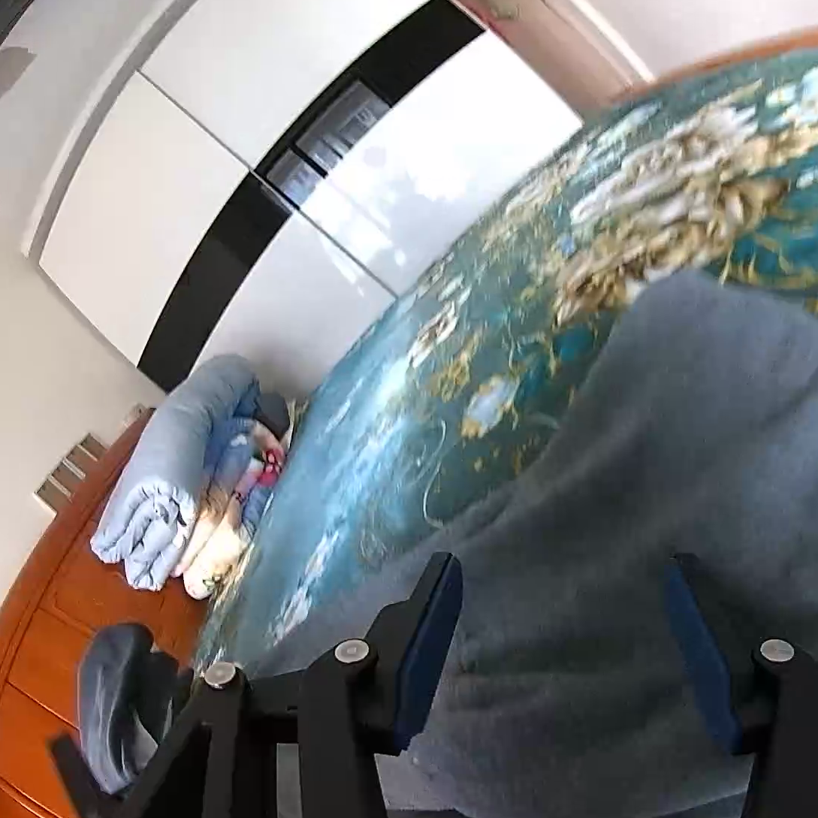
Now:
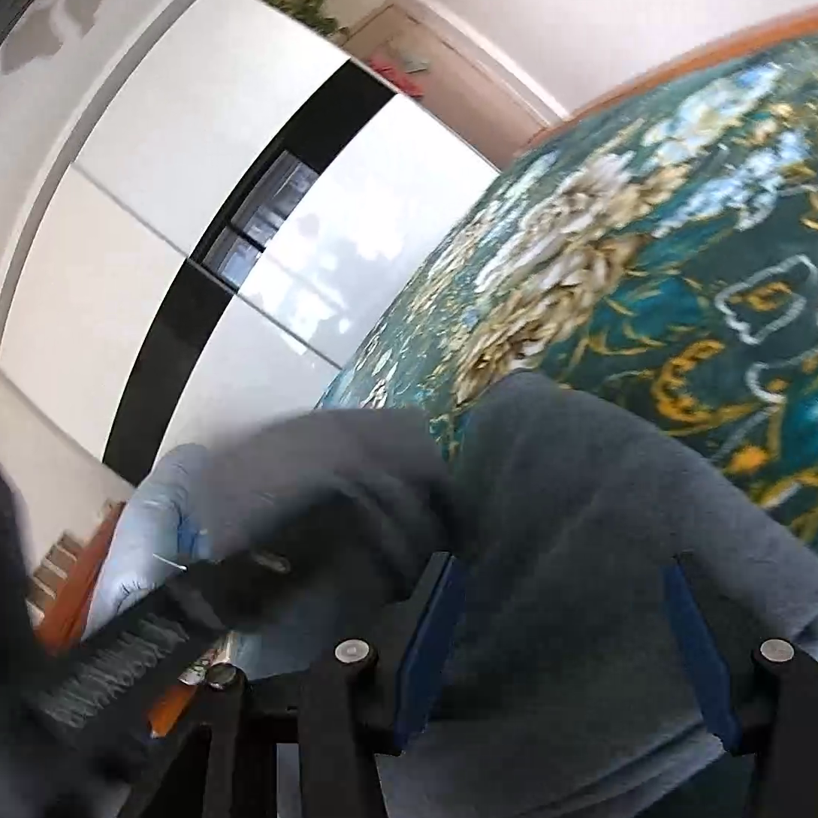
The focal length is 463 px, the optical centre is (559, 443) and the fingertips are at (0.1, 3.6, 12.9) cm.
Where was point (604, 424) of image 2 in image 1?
[809, 331]
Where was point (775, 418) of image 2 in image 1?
out of view
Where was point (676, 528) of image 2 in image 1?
out of view
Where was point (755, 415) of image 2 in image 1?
out of view
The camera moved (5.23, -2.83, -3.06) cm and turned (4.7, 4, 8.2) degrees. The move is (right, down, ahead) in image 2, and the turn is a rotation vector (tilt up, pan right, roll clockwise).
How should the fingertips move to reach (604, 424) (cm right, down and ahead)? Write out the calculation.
Match in image 1: (809, 331)
Lens distortion: too large to triangulate
Estimated depth ≈ 17.3 cm
Right of the camera = (x - centre x) * depth / focal length = (604 - 559) * 17.3 / 463 = 1.7 cm
Down from the camera = (y - centre y) * depth / focal length = (424 - 443) * 17.3 / 463 = -0.7 cm
Offset = (right, down, depth) - fingertips = (1.7, -0.7, 17.3) - (0.1, 3.6, 12.9) = (1.6, -4.3, 4.4) cm
Between the fingers? no
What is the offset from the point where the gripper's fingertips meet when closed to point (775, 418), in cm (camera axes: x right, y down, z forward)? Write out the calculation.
Match in image 1: out of view, so can't triangulate
Estimated depth ≈ 15.8 cm
Right of the camera ≈ 8.0 cm
Down from the camera ≈ -1.0 cm
Offset = (right, down, depth) - fingertips = (8.0, -1.0, 15.8) - (0.1, 3.6, 12.9) = (7.9, -4.6, 2.9) cm
Between the fingers? no
